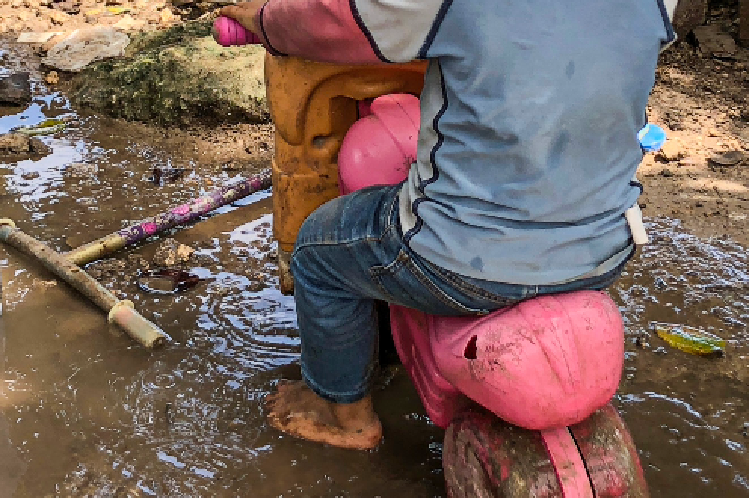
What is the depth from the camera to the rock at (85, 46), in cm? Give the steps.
Edge pixels: (43, 63), (123, 33)
Physical size across the line of sight: about 28.7 cm
Size in pixels = sqrt((123 - 43)^2 + (63 - 33)^2) = 85 px
Focal length: about 1360 px
Depth = focal length * physical size / size in pixels = 1360 * 28.7 / 85 = 459.2 cm
